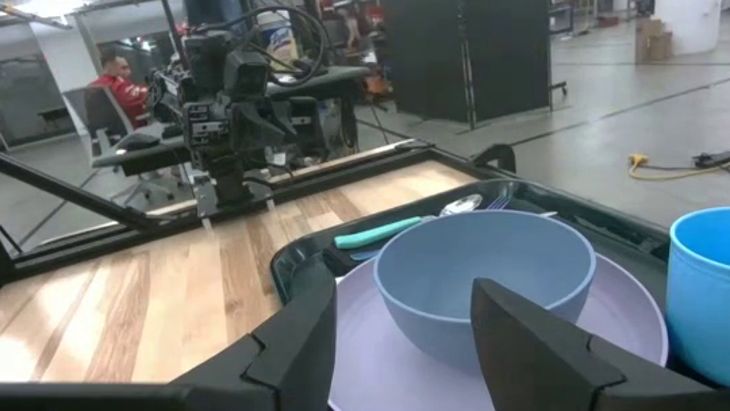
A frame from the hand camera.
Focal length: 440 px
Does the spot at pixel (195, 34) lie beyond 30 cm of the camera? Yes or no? Yes
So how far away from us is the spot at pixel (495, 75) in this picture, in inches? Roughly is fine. ~152 in
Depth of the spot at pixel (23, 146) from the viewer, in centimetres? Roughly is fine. ~439 cm
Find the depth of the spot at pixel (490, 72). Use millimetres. ~3839 mm
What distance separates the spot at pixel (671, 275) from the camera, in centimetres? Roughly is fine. ~27 cm
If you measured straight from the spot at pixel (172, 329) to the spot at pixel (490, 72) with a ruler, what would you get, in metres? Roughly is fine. ~3.85 m
